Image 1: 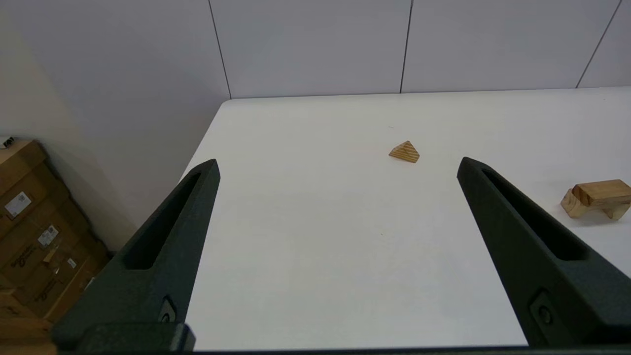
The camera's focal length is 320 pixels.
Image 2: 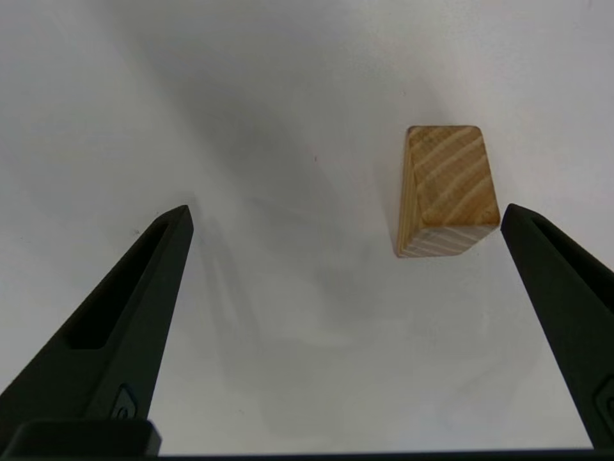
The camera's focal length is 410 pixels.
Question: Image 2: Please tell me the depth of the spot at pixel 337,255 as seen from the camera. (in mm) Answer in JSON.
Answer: {"value_mm": 152}

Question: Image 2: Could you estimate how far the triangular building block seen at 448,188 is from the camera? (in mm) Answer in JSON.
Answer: {"value_mm": 126}

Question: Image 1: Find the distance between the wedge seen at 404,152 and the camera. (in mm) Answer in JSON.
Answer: {"value_mm": 548}

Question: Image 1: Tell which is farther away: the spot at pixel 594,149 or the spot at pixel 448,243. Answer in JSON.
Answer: {"value": "spot at pixel 594,149"}

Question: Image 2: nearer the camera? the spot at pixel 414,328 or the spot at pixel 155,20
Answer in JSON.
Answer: {"value": "spot at pixel 155,20"}

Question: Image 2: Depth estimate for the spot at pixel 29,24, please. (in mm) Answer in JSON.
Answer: {"value_mm": 116}

